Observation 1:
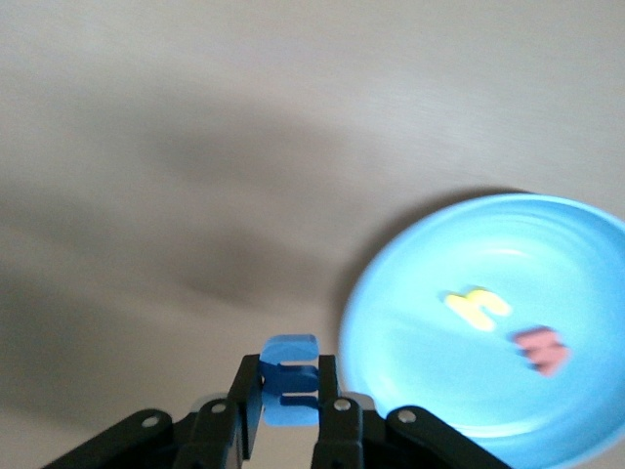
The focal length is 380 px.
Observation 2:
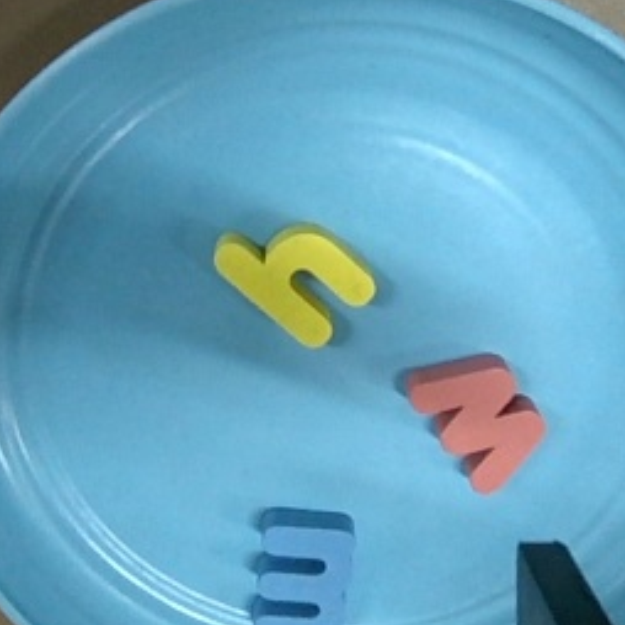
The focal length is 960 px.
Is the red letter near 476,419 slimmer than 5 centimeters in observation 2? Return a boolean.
True

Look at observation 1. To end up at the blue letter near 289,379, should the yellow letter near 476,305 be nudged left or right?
Left

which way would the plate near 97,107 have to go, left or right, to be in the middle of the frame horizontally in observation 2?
Right

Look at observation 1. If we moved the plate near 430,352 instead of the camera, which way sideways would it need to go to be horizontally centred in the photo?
Left

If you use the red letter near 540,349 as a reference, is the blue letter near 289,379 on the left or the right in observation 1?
Left

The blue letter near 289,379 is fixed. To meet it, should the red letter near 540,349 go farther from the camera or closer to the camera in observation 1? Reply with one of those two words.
Closer

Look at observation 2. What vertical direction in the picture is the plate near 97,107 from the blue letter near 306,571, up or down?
Up

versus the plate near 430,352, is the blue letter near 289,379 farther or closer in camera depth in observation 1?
Closer

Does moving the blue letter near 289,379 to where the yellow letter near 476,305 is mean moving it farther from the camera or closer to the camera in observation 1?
Farther

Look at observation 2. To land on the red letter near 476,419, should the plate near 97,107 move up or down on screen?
Down

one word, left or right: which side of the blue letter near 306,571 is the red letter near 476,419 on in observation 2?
Right

